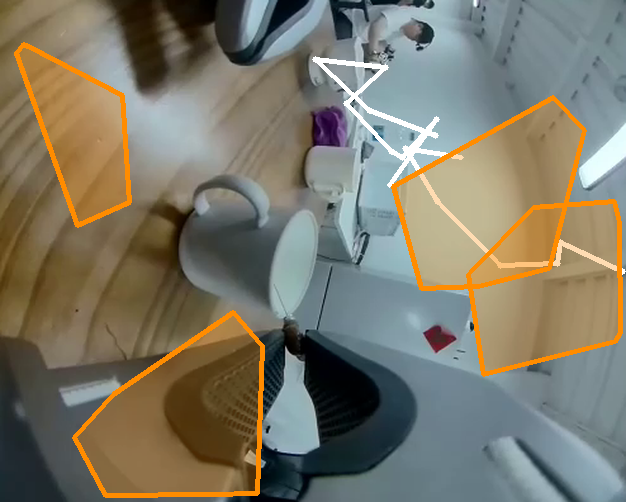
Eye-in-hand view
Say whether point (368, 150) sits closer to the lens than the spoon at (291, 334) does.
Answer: No
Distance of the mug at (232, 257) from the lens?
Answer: 4.3 inches
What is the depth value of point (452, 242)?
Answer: 53.8 inches
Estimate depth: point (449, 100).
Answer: 60.3 inches
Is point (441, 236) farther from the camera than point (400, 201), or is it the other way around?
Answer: Point (441, 236)
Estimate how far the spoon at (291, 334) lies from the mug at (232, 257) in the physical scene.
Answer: 2.3 inches
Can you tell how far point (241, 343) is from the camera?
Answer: 3.4 inches
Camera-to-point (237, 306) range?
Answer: 9.0 inches
